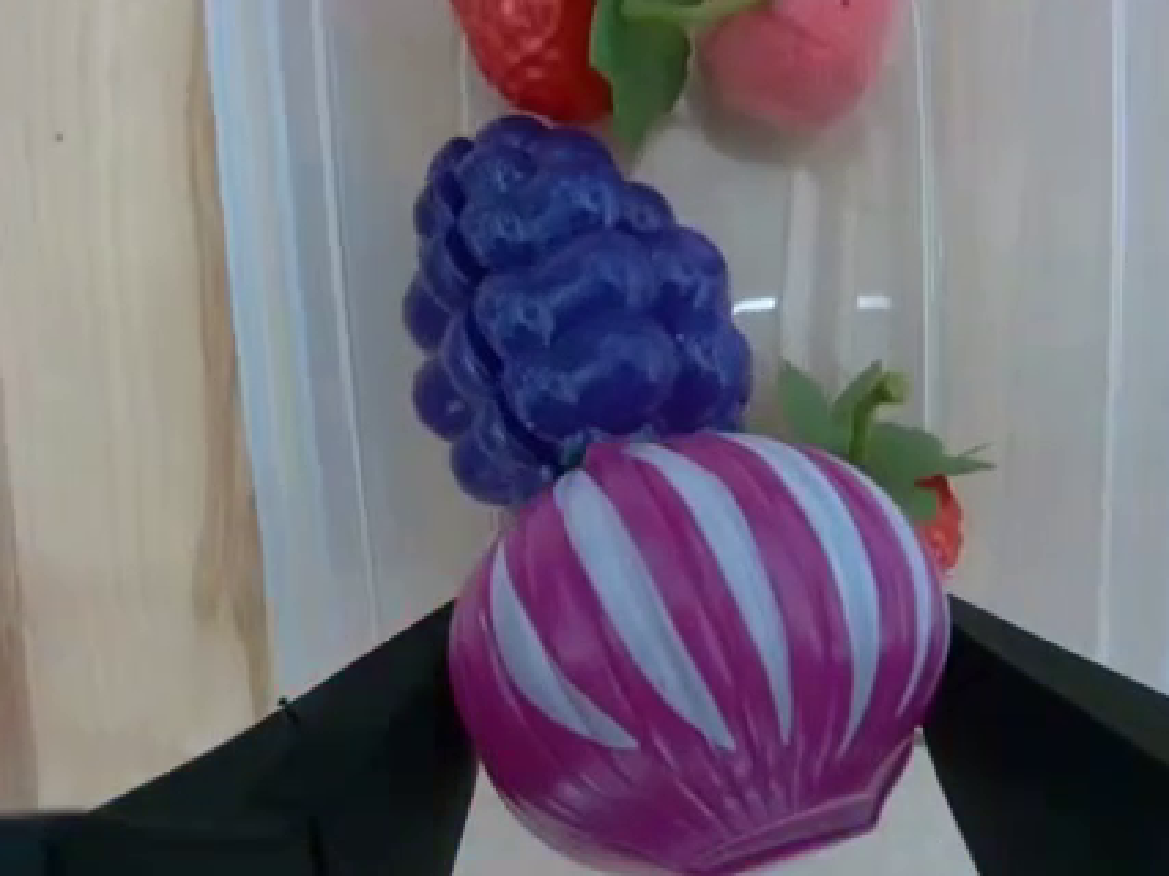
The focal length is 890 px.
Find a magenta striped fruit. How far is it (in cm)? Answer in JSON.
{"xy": [702, 625], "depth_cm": 7.2}
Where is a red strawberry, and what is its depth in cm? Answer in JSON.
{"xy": [532, 69], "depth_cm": 12.9}
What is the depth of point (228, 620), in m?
0.166
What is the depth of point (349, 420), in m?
0.161
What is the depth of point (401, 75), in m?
0.152
